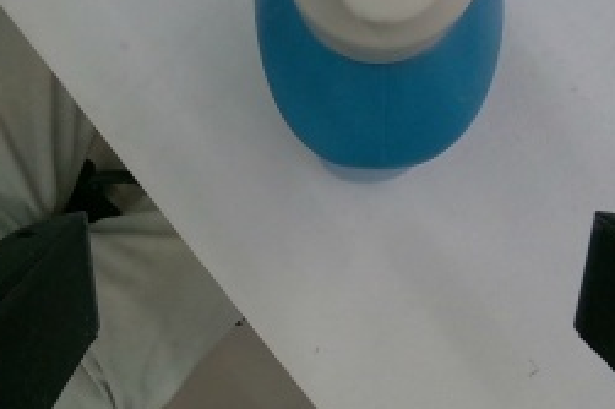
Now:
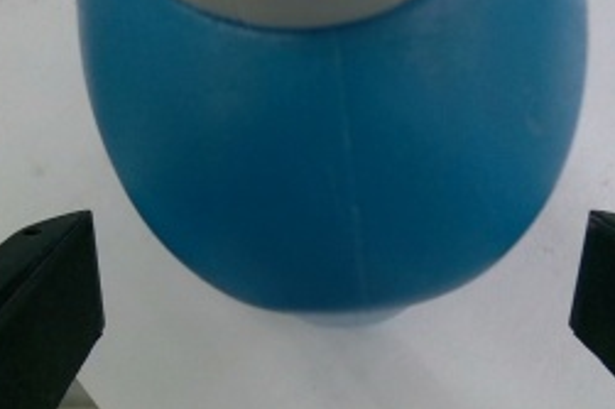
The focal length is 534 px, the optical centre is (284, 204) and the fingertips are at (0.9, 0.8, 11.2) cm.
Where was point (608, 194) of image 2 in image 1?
[574, 99]
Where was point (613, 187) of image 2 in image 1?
[579, 94]
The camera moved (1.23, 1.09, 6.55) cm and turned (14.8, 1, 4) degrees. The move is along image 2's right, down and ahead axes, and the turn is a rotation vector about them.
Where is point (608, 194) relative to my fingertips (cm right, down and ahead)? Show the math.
In image 1: (574, 99)
Lens distortion: small
Corrected for the turn = (574, 99) rotated by (-14.8, -1, -4) degrees = (553, 220)
Disparity in x = 553 - 608 = -55 px
Pixels from centre = 553 - 284 = 269 px
Depth = (focal length * move right - pixels from centre * move ahead) / disparity = (534 * 1.23 - 269 * 6.55) / (-55) = (656.82 - 1761.95) / (-55) = -1105.13 / (-55) = 20.1 cm
Right of the camera: about 12.4 cm
Down from the camera: about -0.4 cm
Offset = (right, down, depth) - fingertips = (12.4, -0.4, 20.1) - (0.9, 0.8, 11.2) = (11.5, -1.2, 8.9) cm
Between the fingers? no
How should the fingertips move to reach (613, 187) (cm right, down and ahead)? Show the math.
In image 1: (579, 94)
Lens distortion: small
Corrected for the turn = (579, 94) rotated by (-14.8, -1, -4) degrees = (557, 214)
Disparity in x = 557 - 613 = -56 px
Pixels from centre = 557 - 284 = 273 px
Depth = (focal length * move right - pixels from centre * move ahead) / disparity = (534 * 1.23 - 273 * 6.55) / (-56) = (656.82 - 1788.15) / (-56) = -1131.33 / (-56) = 20.2 cm
Right of the camera: about 12.6 cm
Down from the camera: about -0.7 cm
Offset = (right, down, depth) - fingertips = (12.6, -0.7, 20.2) - (0.9, 0.8, 11.2) = (11.7, -1.5, 9.0) cm
Between the fingers? no
